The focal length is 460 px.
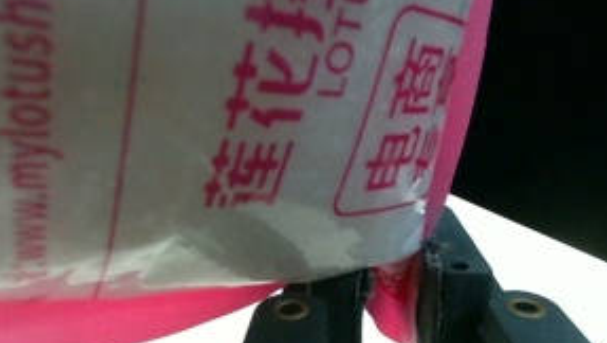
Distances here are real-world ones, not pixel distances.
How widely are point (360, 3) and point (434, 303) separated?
49 mm

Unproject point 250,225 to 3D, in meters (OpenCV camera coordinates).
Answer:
(-0.008, 0.008, 0.069)

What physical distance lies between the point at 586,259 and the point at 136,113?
276 mm

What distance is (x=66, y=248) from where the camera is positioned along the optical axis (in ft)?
0.207

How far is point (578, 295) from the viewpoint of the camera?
0.727ft

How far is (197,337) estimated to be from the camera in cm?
18.7

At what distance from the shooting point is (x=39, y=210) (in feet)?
0.191

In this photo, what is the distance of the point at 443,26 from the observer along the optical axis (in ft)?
0.200

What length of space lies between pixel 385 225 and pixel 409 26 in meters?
0.032

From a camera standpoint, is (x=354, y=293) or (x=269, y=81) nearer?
(x=269, y=81)

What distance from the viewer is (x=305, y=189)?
0.223ft

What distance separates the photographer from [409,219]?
0.077m

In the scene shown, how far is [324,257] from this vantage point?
0.252 feet

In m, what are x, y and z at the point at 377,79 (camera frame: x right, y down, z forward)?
(0.010, -0.012, 0.062)

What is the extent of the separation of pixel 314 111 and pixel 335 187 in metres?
0.013

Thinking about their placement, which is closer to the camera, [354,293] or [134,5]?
[134,5]

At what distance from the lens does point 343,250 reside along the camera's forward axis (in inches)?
3.02

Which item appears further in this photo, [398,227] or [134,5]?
[398,227]

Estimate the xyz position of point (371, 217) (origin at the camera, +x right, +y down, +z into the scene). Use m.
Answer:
(0.011, 0.007, 0.074)

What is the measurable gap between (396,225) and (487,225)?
225 millimetres
